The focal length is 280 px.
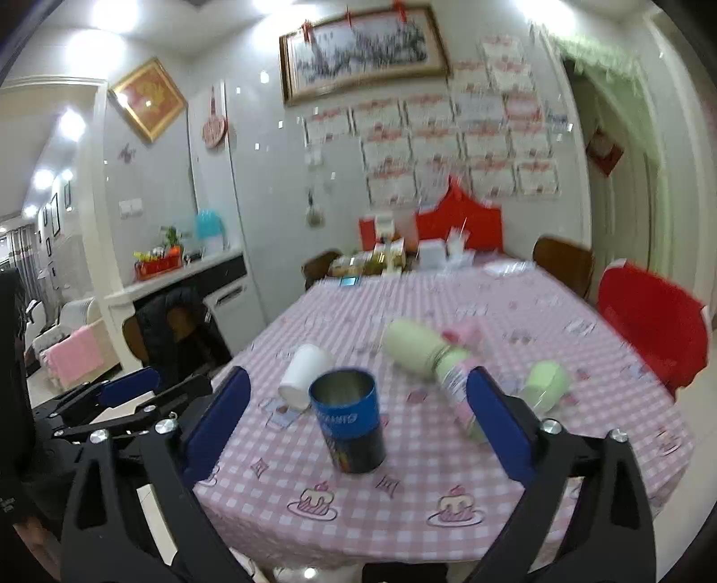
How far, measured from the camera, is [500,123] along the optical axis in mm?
1112

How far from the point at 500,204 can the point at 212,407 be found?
151.8 centimetres

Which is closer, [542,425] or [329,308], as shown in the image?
[542,425]

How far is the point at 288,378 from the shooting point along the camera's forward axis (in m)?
0.387

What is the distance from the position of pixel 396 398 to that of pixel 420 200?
47.07 inches

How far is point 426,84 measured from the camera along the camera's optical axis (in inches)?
44.40

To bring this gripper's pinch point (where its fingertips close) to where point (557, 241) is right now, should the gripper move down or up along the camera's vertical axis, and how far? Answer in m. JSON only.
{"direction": "up", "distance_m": 0.242}

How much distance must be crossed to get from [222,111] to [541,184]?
197.2cm

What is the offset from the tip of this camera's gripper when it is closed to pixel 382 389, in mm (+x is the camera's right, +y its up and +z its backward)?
(39, -112, -281)

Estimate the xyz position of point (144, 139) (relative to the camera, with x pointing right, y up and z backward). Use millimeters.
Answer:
(-1271, 921, -1099)

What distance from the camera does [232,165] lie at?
150.4 centimetres

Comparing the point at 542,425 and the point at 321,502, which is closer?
the point at 542,425

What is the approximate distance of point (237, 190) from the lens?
1.556 meters

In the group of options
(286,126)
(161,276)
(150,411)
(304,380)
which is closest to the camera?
(150,411)

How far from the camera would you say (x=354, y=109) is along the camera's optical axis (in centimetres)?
125.9

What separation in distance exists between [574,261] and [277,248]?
1.529 meters

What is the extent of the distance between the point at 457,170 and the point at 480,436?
1334 millimetres

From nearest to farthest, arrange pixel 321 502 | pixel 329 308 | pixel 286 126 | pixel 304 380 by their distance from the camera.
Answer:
pixel 321 502 → pixel 304 380 → pixel 329 308 → pixel 286 126

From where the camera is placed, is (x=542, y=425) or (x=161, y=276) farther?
(x=161, y=276)

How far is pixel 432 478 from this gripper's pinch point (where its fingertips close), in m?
0.211

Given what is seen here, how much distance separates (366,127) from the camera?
1285 mm

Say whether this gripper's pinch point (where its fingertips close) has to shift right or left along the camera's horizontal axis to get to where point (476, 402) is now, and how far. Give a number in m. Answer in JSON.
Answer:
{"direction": "right", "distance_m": 0.048}

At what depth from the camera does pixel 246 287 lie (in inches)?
65.84

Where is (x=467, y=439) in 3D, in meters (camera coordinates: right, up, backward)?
(0.133, -0.176, -0.281)

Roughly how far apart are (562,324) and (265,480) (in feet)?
1.959

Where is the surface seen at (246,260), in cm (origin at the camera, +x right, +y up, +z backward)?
(-71.0, 21.0, -168.6)

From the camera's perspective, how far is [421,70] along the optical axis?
1087mm
